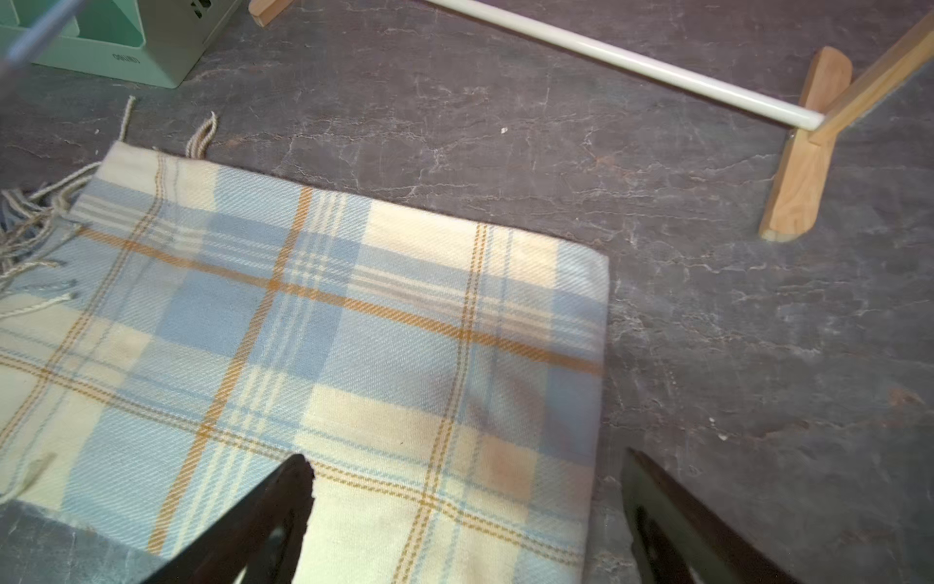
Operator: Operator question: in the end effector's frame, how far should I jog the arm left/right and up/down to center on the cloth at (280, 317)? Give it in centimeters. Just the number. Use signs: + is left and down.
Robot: (13.8, 4.1)
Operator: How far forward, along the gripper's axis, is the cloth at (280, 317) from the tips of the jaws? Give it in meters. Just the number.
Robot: 0.146
